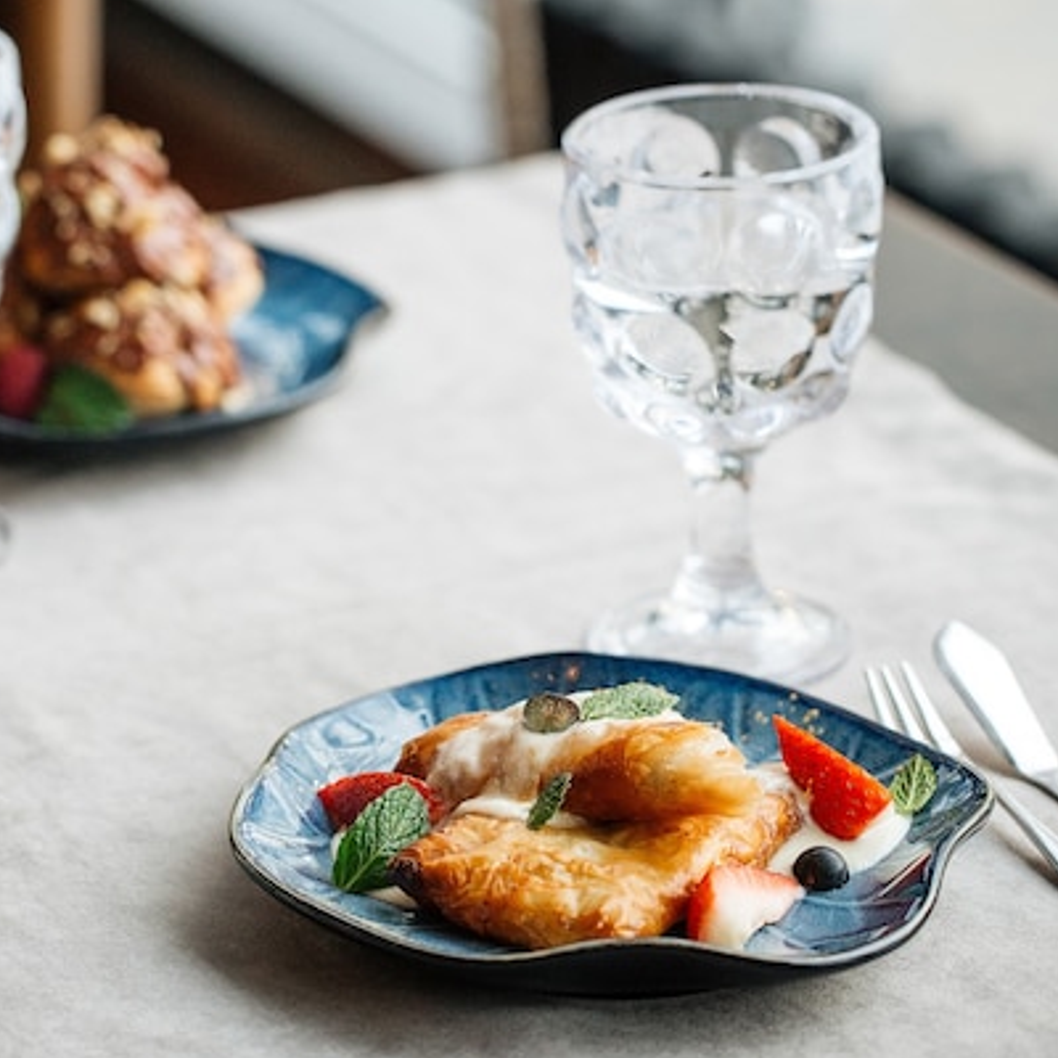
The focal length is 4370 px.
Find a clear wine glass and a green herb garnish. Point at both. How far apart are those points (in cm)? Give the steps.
Clear wine glass: pixel (726, 326), depth ~ 132.1 cm
Green herb garnish: pixel (379, 839), depth ~ 117.1 cm
Difference across the image ~ 17.3 cm
Depth difference = 132.1 - 117.1 = 15.0 cm
Straight-line distance = sqrt(difference across the image**2 + depth difference**2) = sqrt(17.3**2 + 15.0**2) = 22.9 cm
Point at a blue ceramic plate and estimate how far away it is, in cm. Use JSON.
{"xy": [601, 969], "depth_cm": 112.2}
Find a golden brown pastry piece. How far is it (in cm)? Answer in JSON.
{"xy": [583, 871], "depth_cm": 113.9}
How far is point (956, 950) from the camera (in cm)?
117.1
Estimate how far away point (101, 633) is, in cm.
139.8
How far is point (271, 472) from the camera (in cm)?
152.9
